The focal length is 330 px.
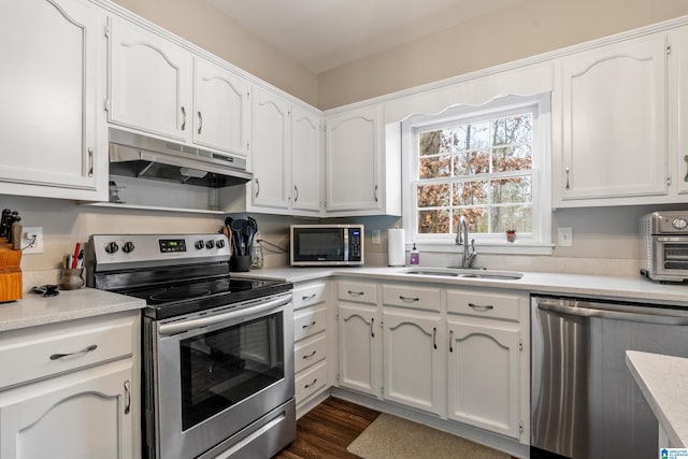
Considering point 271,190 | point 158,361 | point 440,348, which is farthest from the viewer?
point 271,190

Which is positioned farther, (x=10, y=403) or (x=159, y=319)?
(x=159, y=319)

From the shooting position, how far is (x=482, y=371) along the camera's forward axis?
184cm

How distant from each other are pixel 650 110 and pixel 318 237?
211 centimetres

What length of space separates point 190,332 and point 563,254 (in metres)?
2.21

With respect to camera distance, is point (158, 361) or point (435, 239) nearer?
point (158, 361)

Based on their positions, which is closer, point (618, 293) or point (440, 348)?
point (618, 293)

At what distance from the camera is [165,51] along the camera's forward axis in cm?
178

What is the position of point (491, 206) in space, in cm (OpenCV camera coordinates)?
(111, -17, 252)

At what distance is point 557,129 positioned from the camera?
1972 millimetres

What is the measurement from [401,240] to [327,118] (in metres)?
1.23

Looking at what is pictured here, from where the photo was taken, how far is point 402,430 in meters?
2.02

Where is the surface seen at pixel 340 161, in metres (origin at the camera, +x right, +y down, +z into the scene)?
(-0.03, -0.57, 2.82)

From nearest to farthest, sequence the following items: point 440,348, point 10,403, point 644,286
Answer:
point 10,403
point 644,286
point 440,348

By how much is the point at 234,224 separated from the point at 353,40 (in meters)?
1.79

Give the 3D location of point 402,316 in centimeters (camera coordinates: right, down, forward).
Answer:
(37, 55, 210)

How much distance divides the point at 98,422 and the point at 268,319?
795mm

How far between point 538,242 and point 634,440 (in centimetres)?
116

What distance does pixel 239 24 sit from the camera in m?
2.55

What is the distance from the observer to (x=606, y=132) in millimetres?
1837

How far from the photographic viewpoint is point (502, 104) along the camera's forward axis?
95.5 inches

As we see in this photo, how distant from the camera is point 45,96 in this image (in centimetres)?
138

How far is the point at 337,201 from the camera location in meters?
2.83
